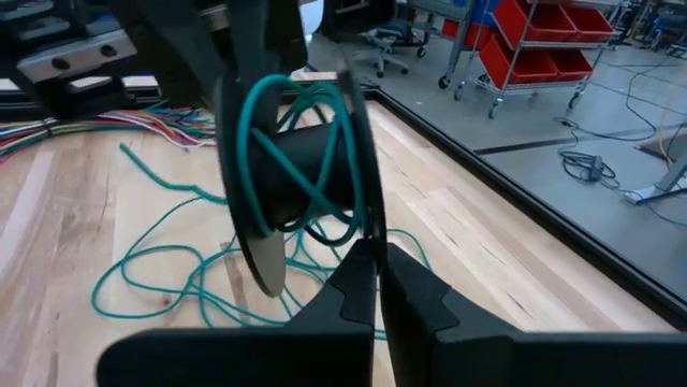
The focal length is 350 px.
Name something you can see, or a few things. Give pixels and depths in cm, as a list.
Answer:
- spool [306,161]: 11.2 cm

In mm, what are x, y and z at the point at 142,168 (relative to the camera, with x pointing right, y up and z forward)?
(-247, 33, 420)

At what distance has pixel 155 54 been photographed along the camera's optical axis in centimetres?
14.4

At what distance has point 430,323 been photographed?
6.1 cm

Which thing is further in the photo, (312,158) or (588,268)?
(588,268)

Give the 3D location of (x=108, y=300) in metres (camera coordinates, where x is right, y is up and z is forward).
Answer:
(-0.187, -0.083, 0.271)

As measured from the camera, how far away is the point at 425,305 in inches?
2.59

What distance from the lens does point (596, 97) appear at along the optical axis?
3.67 meters

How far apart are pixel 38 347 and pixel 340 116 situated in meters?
0.28

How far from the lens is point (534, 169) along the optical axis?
2222mm

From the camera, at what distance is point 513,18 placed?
104.09 inches

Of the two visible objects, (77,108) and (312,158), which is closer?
(312,158)

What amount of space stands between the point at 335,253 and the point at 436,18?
154.58 inches

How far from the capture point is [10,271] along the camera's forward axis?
0.28 metres

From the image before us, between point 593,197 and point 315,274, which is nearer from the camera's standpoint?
point 315,274

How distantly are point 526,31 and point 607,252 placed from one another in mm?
2777

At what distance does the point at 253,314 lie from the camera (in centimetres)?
27.6

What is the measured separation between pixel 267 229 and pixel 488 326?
0.07 meters
